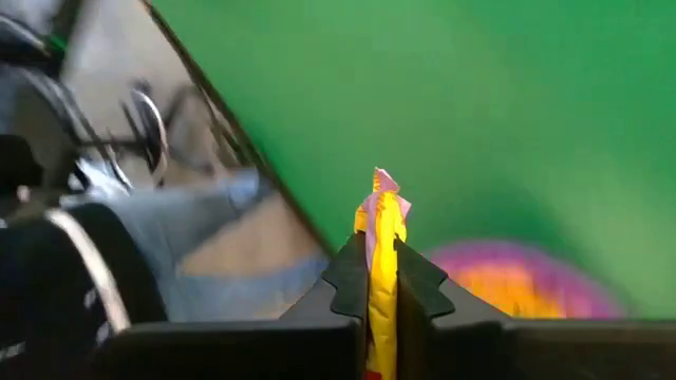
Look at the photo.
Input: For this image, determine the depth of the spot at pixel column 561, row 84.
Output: ~28.9 cm
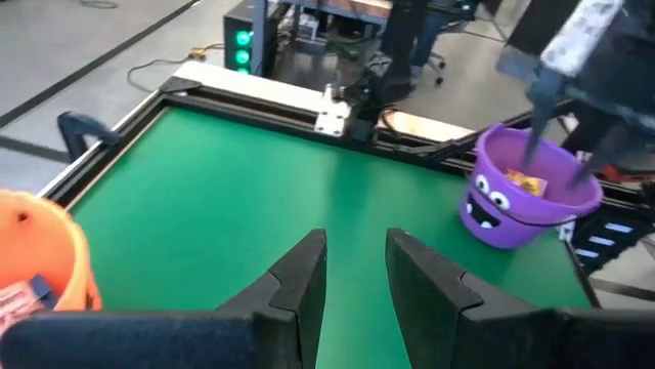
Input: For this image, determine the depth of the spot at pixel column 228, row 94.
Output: ~65.1 cm
